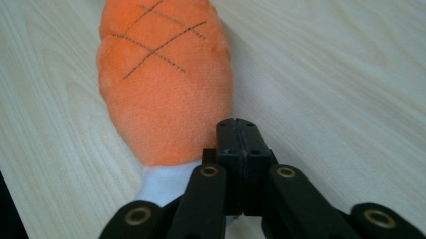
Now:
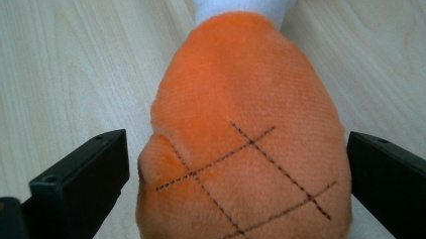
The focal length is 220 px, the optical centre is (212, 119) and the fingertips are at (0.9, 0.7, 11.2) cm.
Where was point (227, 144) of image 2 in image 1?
[137, 14]
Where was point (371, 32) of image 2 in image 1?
out of view
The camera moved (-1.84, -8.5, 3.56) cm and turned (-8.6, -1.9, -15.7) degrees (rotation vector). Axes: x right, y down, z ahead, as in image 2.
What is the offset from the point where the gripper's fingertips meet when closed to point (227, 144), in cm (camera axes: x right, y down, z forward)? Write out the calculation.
In image 1: (137, 14)
Lens distortion: small
Corrected for the turn = (137, 14) rotated by (8.6, 1.9, 15.7) degrees = (177, -46)
Parallax in y = -46 - 144 = -190 px
Pixels from centre = -46 - 119 = -165 px
Depth = (focal length * move down - pixels from centre * move ahead) / parallax = (220 * (-8.5) - (-165) * 3.56) / (-190) = (-1870 - (-587.4)) / (-190) = -1282.6 / (-190) = 6.8 cm
Right of the camera = (x - centre x) * depth / focal length = (227 - 212) * 6.8 / 220 = 0.5 cm
Down from the camera = (y - centre y) * depth / focal length = (144 - 119) * 6.8 / 220 = 0.8 cm
From the fingertips = (right, down, depth) - fingertips = (0.5, 0.8, 6.8) - (0.9, 0.7, 11.2) = (-0.4, 0.1, -4.4) cm
Is that point where the fingertips would close? maybe
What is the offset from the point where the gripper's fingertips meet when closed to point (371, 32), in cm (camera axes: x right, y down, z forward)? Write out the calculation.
In image 1: out of view, so can't triangulate
Depth ≈ 11.8 cm
Right of the camera = (x - centre x) * depth / focal length = (371 - 212) * 11.8 / 220 = 8.5 cm
Down from the camera = (y - centre y) * depth / focal length = (32 - 119) * 11.8 / 220 = -4.7 cm
From the fingertips = (right, down, depth) - fingertips = (8.5, -4.7, 11.8) - (0.9, 0.7, 11.2) = (7.6, -5.4, 0.6) cm
Is that point where the fingertips would close? no
